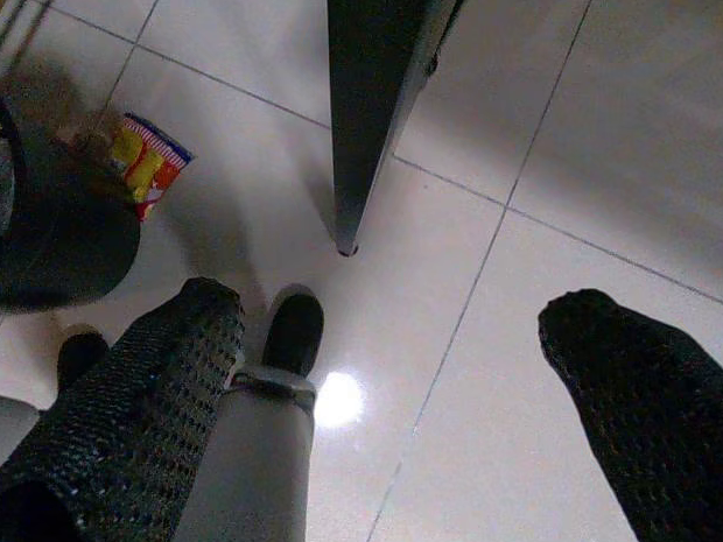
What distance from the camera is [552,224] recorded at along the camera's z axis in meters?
0.633

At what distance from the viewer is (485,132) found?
0.632 metres

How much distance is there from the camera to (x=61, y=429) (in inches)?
2.30

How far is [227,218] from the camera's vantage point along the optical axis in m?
0.618

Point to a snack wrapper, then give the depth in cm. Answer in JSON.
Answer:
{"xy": [148, 163], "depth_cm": 60.3}

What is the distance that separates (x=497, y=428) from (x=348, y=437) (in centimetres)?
19.5

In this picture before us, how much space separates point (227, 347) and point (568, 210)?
630mm

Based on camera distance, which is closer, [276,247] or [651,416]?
[651,416]

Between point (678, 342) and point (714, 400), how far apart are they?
1.2 centimetres

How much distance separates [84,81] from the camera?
623mm

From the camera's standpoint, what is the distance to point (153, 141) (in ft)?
1.968

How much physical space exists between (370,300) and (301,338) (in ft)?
0.335

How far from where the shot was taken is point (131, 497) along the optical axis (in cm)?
6.1

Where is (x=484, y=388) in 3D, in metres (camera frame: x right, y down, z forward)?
(0.162, 0.155, 0.620)

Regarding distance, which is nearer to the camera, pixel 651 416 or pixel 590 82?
pixel 651 416

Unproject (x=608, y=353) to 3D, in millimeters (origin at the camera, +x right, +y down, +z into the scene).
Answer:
(42, 14, 80)

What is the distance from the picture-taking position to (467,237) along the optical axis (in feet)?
2.056

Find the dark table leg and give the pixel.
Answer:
(372,118)

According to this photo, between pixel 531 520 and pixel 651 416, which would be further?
pixel 531 520
